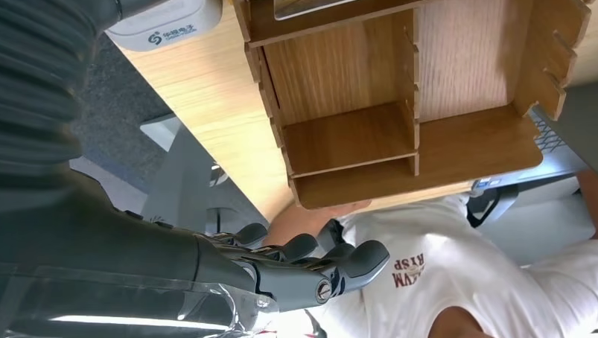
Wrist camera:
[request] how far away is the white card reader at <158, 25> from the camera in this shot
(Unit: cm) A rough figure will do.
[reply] It's roughly 23 cm from the lens.
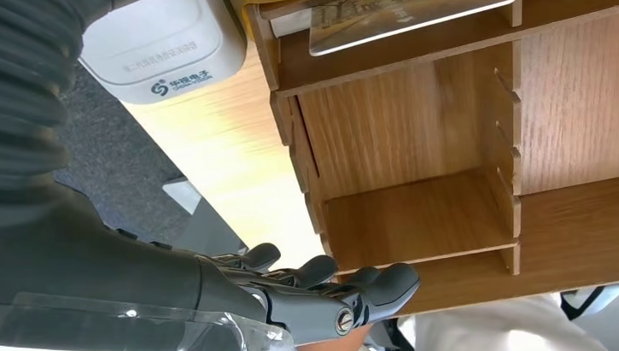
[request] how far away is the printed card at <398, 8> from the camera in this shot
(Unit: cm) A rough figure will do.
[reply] It's roughly 11 cm from the lens.
